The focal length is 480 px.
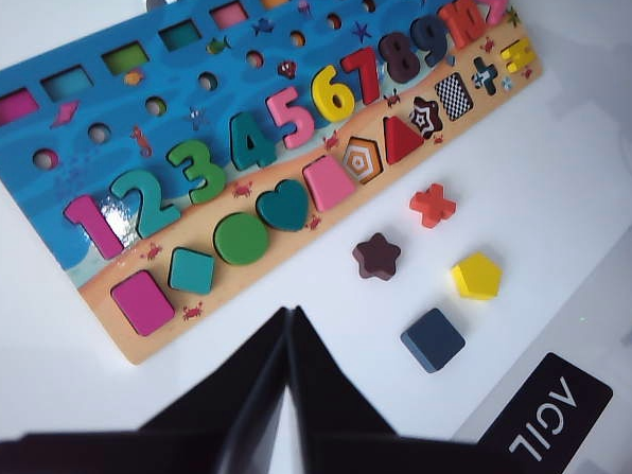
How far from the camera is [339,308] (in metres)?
0.338

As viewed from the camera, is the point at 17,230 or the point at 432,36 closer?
the point at 17,230

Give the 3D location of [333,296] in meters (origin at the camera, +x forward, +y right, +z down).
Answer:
(0.339, 0.012, 0.042)

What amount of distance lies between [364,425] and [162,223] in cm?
23.9

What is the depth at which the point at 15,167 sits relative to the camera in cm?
26.5

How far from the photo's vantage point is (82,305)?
0.940 feet

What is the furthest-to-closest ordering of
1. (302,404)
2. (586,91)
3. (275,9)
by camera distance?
(586,91)
(275,9)
(302,404)

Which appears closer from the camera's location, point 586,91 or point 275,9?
point 275,9

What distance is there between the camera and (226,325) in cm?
31.2

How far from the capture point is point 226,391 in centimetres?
9.3

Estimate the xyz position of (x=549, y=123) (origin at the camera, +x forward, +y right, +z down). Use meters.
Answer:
(0.436, 0.211, -0.102)

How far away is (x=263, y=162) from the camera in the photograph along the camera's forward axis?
0.326m

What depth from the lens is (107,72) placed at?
0.290 meters

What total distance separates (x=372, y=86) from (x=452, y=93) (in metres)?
0.081

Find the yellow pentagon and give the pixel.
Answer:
(477, 276)

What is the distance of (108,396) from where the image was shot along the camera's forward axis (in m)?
0.282

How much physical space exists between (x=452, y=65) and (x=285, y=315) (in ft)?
1.142

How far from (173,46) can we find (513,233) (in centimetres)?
29.3

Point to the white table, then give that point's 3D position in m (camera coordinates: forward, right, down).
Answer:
[562, 177], at (0.423, 0.216, -0.052)
